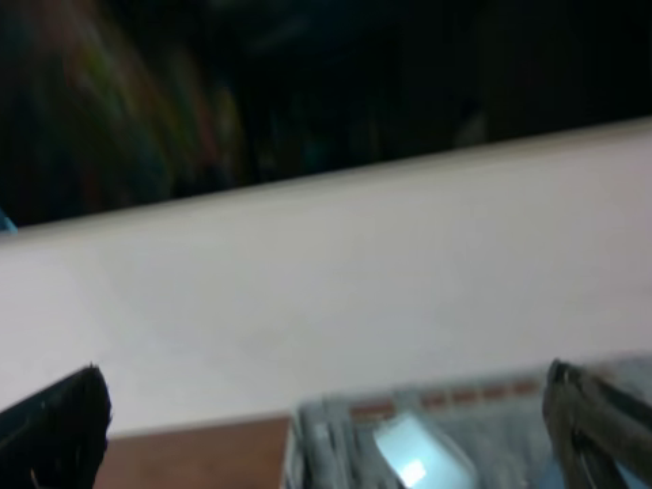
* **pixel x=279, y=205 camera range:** 67.6 centimeters
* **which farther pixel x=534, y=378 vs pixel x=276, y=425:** pixel x=276, y=425
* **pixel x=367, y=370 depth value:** 72.0 centimeters
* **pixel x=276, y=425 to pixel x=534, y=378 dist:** 39.5 centimeters
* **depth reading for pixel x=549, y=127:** 66.2 centimeters
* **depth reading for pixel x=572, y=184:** 65.7 centimeters
